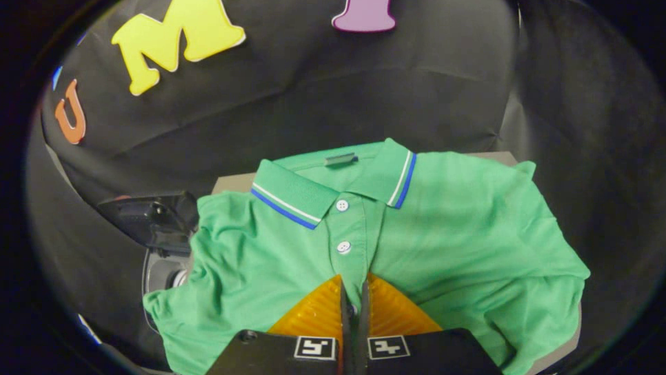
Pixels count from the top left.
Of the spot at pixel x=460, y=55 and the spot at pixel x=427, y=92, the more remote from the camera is the spot at pixel x=427, y=92.
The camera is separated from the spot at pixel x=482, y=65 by 14.1 inches.
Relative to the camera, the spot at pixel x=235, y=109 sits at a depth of 19.9 inches.
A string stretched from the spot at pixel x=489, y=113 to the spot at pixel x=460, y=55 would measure 7.8 inches.
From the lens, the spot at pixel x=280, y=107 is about 20.7 inches away.
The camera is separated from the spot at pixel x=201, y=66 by 15.1 inches.
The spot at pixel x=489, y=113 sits 17.7 inches from the camera.
